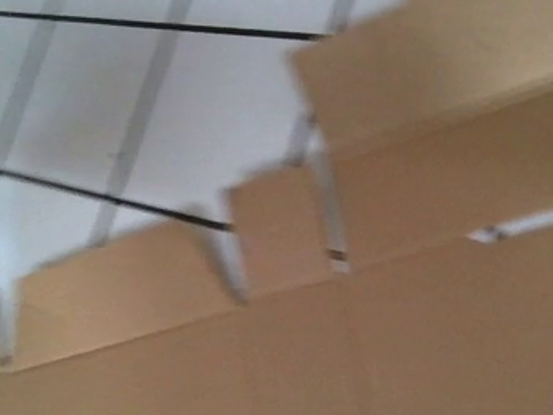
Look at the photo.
Depth difference? the spot at pixel x=360, y=111 vs. the paper box @ x=455, y=372. Use cm. Format: JSON
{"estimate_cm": 5.5}
How distant is the spot at pixel x=266, y=325 from the paper box @ x=455, y=372, in cm? Format: JSON
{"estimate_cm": 8.7}
Which of the spot at pixel x=23, y=97 and the spot at pixel x=200, y=325 is the camera farther from? Format: JSON
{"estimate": "spot at pixel x=23, y=97"}
Camera-to-spot at pixel x=266, y=325 range, in cm? Format: JSON
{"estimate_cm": 28.0}
Find the real distance, not the image one, between the spot at pixel x=200, y=325 and the spot at pixel x=360, y=111. Use cm. Format: JSON
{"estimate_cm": 12.3}
Is the spot at pixel x=454, y=213 at less than 10 cm from the camera? Format: JSON
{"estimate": false}
